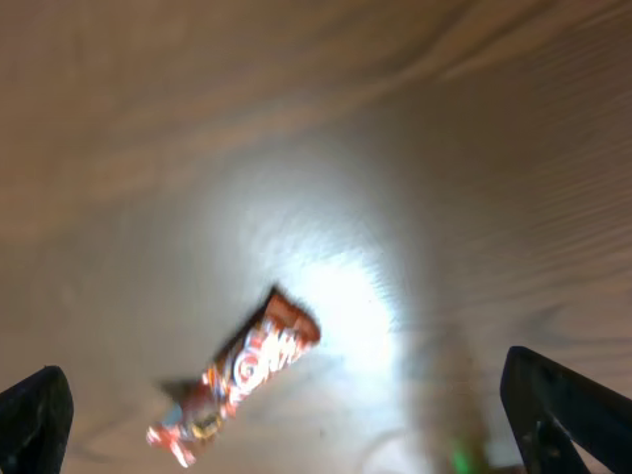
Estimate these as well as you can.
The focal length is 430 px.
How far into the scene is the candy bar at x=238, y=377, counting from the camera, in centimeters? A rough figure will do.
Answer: About 32 cm from the camera.
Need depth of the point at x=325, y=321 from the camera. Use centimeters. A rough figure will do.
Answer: I'd estimate 33 cm.
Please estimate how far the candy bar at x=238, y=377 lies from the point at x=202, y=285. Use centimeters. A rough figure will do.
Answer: It's about 8 cm.
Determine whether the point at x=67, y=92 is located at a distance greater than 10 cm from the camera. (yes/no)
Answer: yes
